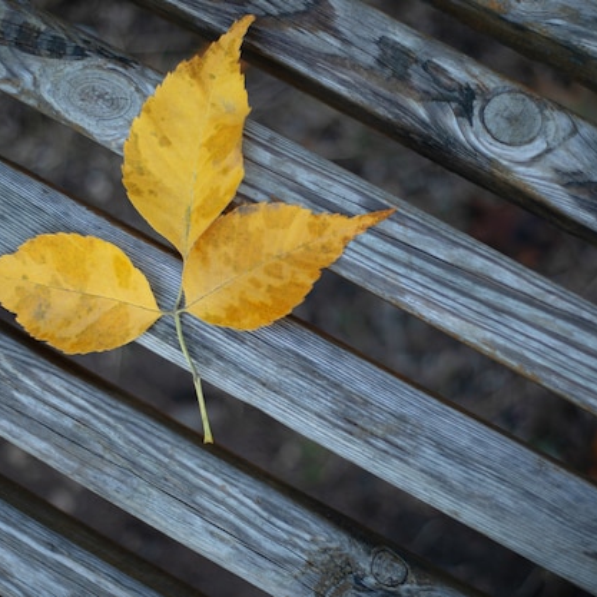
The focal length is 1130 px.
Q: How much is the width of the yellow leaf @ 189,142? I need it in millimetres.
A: 44
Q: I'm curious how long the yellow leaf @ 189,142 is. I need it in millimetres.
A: 89
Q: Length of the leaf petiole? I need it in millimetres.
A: 63
